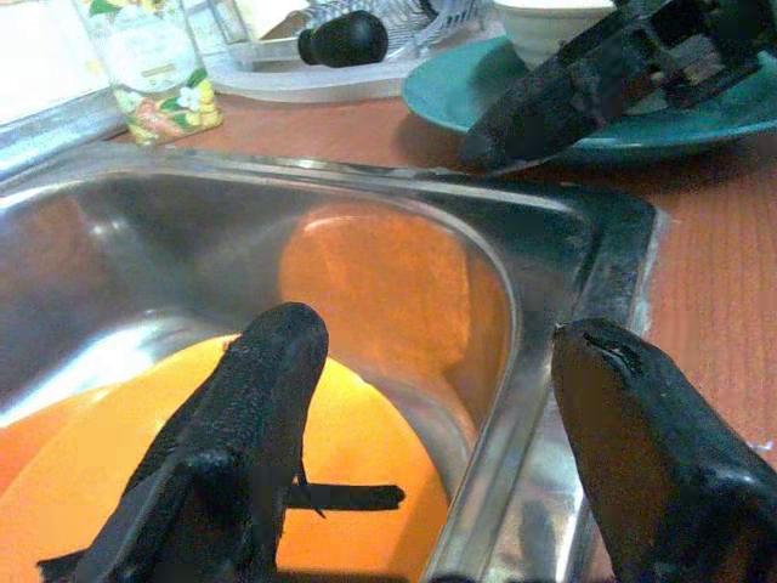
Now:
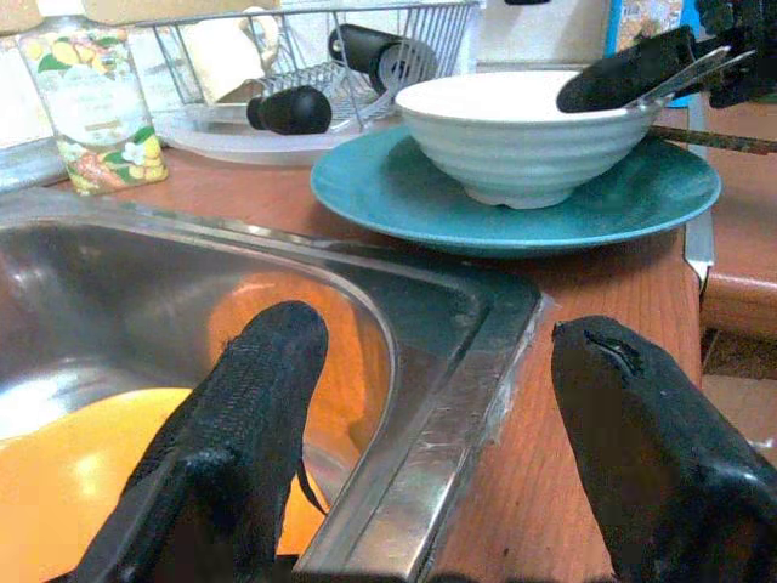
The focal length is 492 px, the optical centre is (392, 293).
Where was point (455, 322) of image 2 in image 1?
[568, 244]
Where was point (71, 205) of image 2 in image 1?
[135, 157]
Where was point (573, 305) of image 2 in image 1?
[692, 221]
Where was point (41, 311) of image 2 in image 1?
[119, 264]
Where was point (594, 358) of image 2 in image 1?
on the gripper
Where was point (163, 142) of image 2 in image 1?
[213, 87]
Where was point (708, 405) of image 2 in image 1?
on the gripper
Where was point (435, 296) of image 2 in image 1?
[539, 219]
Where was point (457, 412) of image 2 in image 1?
hidden
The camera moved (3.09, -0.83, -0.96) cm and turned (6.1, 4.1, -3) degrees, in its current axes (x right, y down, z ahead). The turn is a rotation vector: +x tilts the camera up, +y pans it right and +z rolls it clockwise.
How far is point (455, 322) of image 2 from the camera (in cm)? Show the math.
Match in image 1: (568, 244)
Lens distortion: small
With the camera's turn undone = (568, 244) rotated by (-6.1, -4.1, 3) degrees = (529, 305)
Disparity in x = 529 - 455 = 74 px
Pixels from centre = 529 - 392 = 137 px
Depth = (focal length × move right - pixels from centre × move ahead) / disparity = (492 × 3.09 - 137 × (-0.96)) / 74 = (1520.28 - (-131.52)) / 74 = 1651.8 / 74 = 22.3 cm
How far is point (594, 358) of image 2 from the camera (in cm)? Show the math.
Match in image 1: it moves with the camera, so can't triangulate
Depth by eye ≈ 8.3 cm
